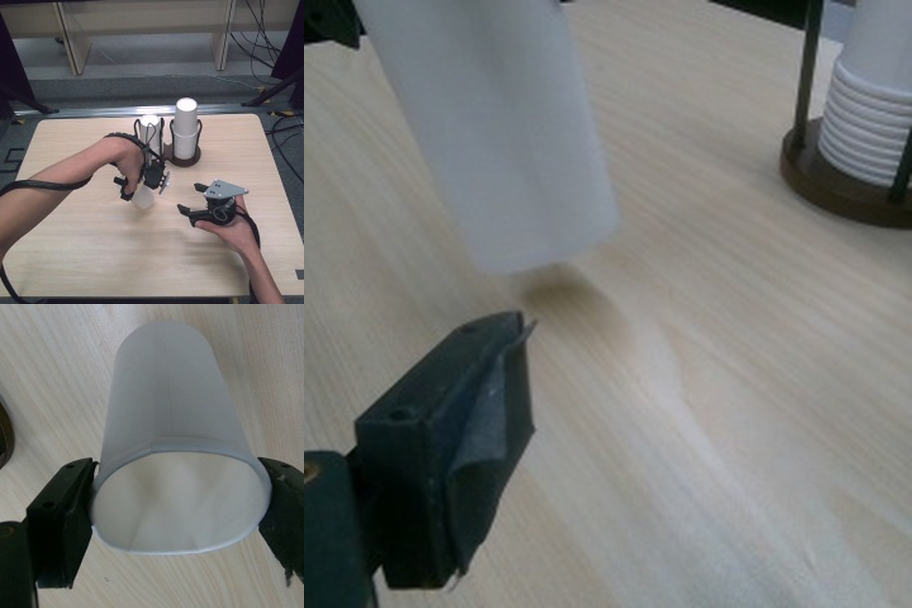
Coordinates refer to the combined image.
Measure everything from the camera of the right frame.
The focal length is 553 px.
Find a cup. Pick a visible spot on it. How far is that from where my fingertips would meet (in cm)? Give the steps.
Where the fingertips would meet: pixel (721, 336), depth ≈ 11.2 cm
Cup: pixel (502, 140), depth ≈ 15.5 cm
Forward = object depth - fingertip depth = 15.5 - 11.2 = 4.3 cm
Right of the fingertips ≈ -5.8 cm
Down from the fingertips ≈ -5.3 cm
Straight-line distance = √(forward² + right² + down²) = √(4.3² + (-5.8)² + (-5.3)²) = 9.0 cm
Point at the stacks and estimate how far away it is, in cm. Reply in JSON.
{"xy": [902, 102], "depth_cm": 23.6}
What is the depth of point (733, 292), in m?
0.220
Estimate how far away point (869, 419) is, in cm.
17.5
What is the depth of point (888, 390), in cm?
18.4
